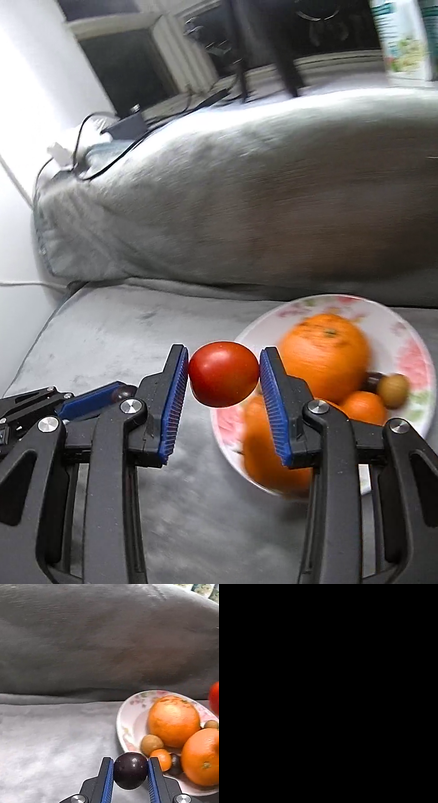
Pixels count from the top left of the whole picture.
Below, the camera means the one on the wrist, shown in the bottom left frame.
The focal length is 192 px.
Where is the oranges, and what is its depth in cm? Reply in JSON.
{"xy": [173, 720], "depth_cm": 22.8}
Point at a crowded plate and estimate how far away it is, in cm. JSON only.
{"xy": [126, 721], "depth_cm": 24.6}
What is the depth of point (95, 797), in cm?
8.2
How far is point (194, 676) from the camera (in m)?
0.34
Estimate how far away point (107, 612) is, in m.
0.20
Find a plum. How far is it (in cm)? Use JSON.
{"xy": [130, 771], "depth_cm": 12.0}
